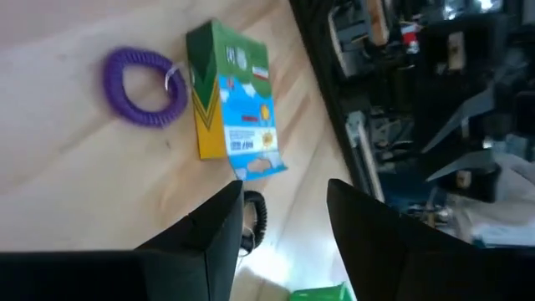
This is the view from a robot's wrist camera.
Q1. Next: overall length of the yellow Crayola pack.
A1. 11.4 centimeters.

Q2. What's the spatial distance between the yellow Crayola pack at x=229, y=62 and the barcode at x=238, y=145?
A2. 6.2 centimeters.

